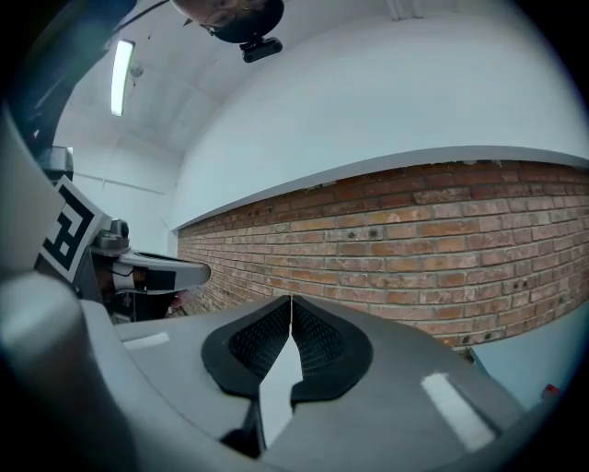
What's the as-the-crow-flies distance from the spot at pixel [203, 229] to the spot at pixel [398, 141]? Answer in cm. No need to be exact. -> 163 cm
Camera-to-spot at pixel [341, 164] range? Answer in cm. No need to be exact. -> 42 cm
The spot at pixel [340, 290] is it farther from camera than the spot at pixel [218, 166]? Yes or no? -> No
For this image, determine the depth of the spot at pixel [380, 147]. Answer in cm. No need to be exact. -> 35 cm
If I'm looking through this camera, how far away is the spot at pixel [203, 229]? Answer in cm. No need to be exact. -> 132 cm
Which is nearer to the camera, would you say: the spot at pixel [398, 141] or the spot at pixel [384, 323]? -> The spot at pixel [384, 323]
